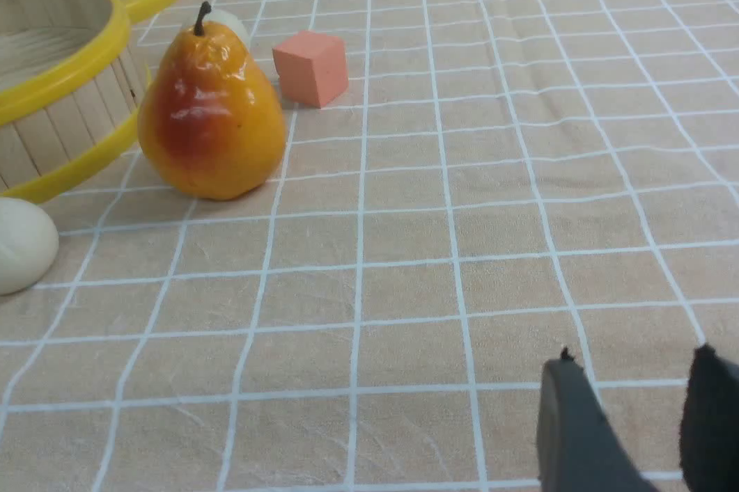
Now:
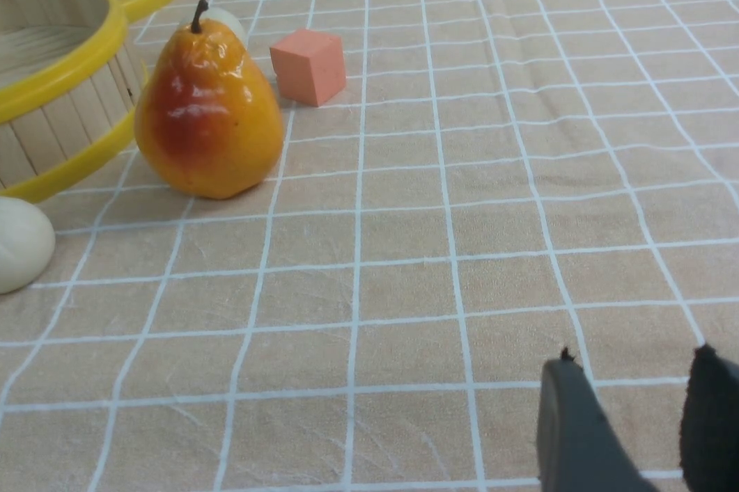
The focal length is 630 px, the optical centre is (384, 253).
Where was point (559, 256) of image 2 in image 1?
[561, 257]
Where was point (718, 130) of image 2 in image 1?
[720, 132]
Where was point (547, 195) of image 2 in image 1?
[549, 197]
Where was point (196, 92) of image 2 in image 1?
[199, 94]
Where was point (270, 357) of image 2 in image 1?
[273, 357]
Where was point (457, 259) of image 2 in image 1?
[460, 260]
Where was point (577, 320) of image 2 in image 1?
[580, 321]
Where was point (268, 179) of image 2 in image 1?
[271, 180]
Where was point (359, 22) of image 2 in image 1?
[362, 24]
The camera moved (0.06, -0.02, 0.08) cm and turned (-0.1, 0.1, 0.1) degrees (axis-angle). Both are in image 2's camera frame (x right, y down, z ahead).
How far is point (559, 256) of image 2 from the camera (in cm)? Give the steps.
Same point in image 1: (561, 257)
Lens distortion: small
Corrected for the turn = (561, 257) rotated by (0.1, -0.1, -0.1) degrees = (560, 256)
Parallax in x = 560 - 559 = 1 px, too small to triangulate
Estimated depth ≈ 32.0 cm
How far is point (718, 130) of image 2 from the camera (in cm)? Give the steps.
Same point in image 1: (720, 132)
Lens distortion: small
Corrected for the turn = (720, 132) rotated by (0.1, -0.1, -0.1) degrees = (718, 130)
Parallax in x = 718 - 718 = 0 px, too small to triangulate
Estimated depth ≈ 38.6 cm
